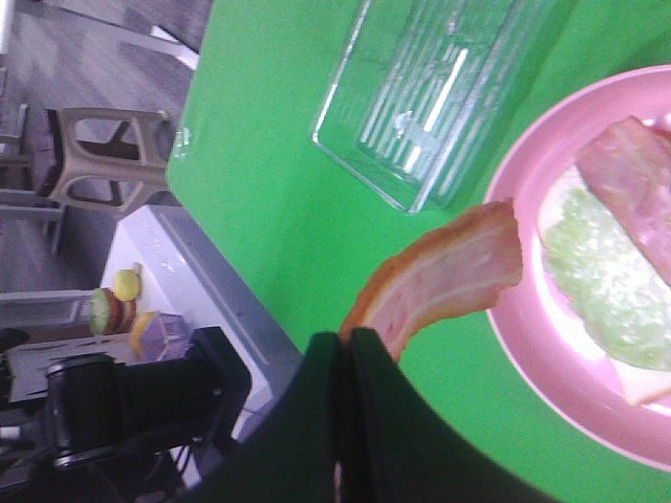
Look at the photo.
The range from the camera to pixel (478, 432) is 15.1 in.
The distance between the lens and pixel (147, 291) is 49.8 in.
The offset in depth of pixel (376, 249) relative to pixel (519, 375) is 3.7 in.
